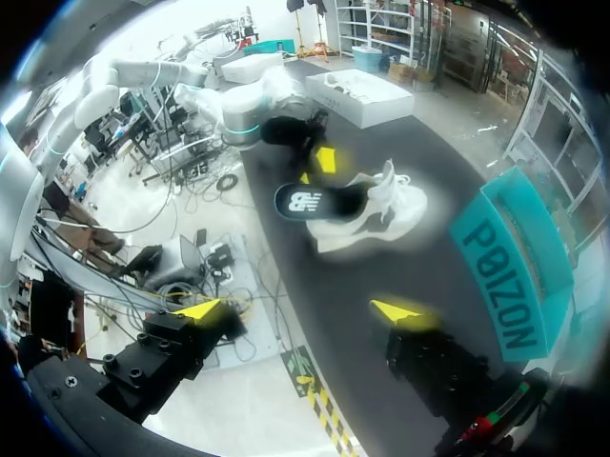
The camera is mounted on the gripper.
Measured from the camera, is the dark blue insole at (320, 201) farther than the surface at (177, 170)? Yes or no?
No
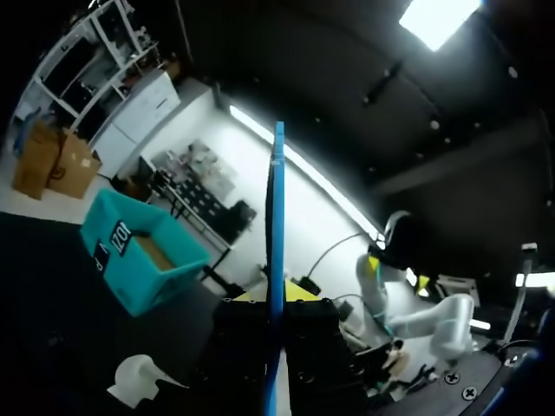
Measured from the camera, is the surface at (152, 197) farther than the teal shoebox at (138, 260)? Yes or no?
Yes
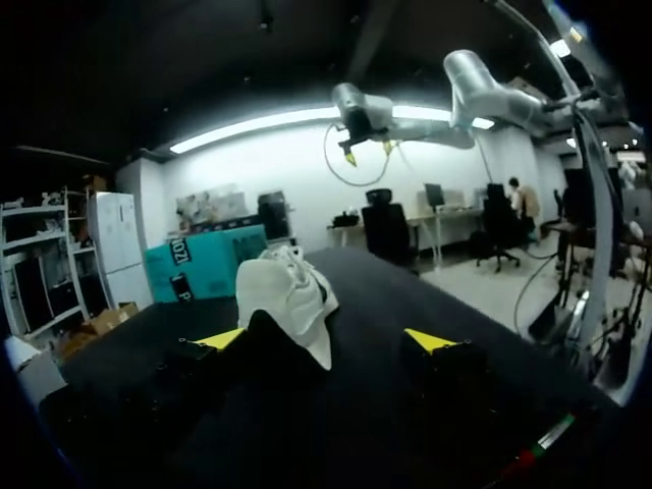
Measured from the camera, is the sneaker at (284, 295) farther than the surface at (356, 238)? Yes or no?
No
